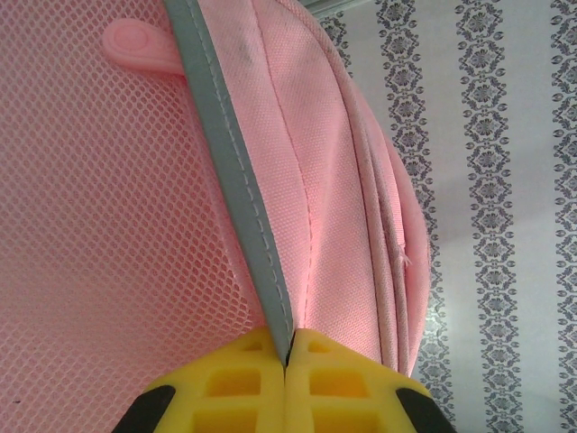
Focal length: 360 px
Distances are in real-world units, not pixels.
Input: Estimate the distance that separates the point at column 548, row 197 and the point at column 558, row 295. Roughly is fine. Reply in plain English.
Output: It comes to 19 centimeters.
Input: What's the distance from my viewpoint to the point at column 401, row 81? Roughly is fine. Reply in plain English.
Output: 69 centimeters or so.
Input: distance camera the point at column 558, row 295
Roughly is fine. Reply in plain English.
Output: About 67 centimeters from the camera.
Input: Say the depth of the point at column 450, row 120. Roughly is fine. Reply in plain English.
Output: 67 centimeters, roughly.
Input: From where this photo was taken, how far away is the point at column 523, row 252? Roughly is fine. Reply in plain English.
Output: The depth is 67 centimeters.
